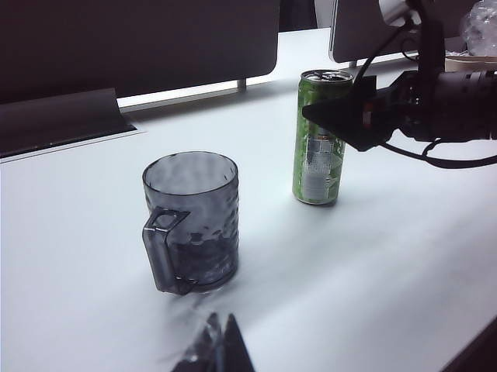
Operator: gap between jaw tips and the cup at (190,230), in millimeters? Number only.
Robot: 170
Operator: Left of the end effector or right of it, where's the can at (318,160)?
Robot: right
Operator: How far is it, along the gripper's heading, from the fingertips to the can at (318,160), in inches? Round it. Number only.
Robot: 11
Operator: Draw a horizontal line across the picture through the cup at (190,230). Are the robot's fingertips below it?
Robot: yes
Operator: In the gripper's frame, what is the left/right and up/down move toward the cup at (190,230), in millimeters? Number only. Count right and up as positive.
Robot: [-40, -75]
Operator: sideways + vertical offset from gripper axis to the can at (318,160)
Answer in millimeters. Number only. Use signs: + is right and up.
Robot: [74, -76]
